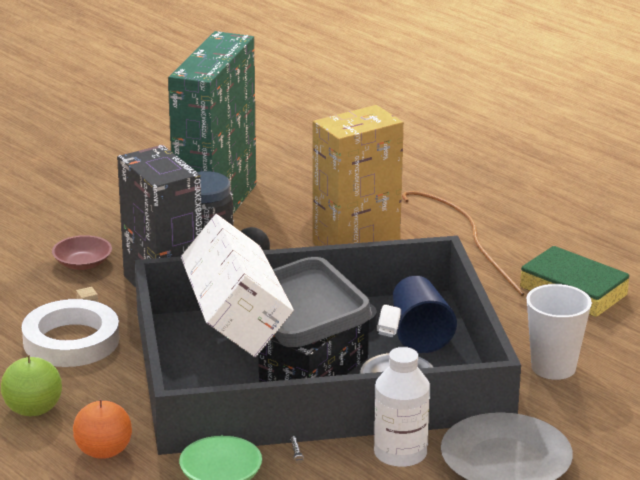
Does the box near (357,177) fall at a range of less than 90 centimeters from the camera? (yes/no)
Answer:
No.
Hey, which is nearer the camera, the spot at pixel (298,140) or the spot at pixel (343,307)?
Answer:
spot at pixel (343,307)
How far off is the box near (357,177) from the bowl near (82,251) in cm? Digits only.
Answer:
37
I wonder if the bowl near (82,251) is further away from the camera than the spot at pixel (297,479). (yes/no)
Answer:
Yes.
